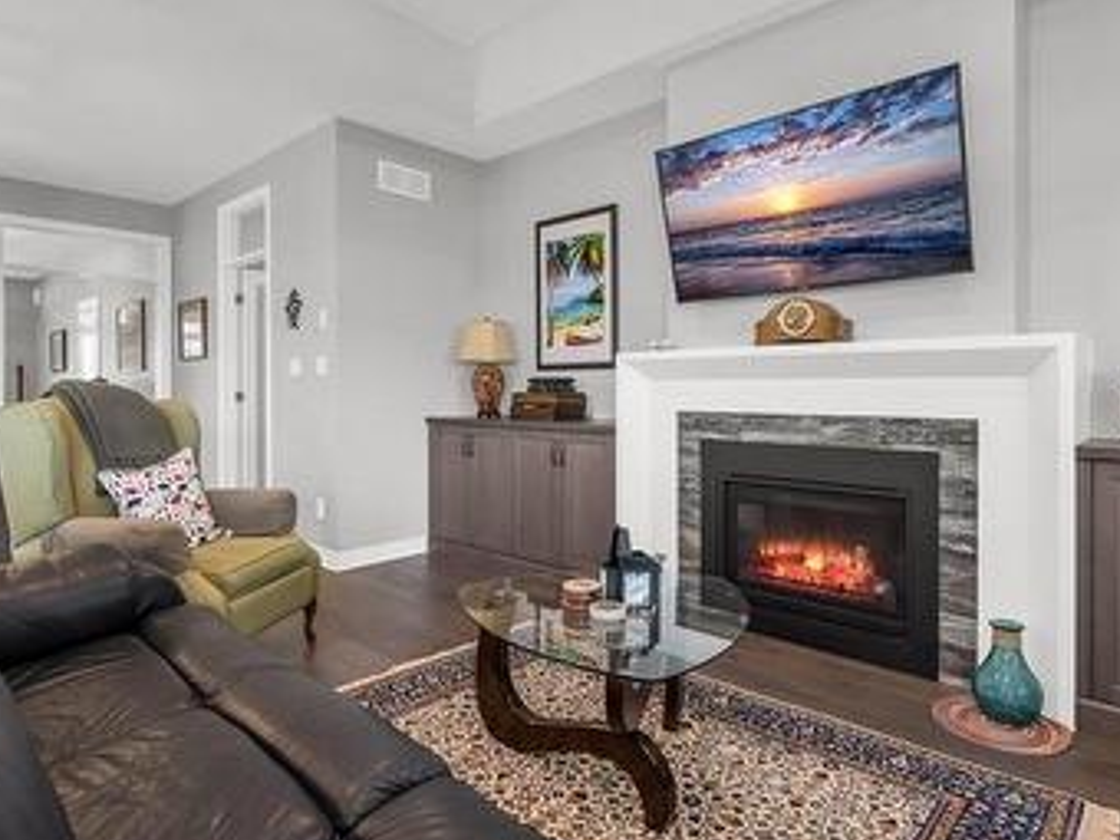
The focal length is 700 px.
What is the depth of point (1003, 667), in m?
2.117
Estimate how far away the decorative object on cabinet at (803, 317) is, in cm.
278.6
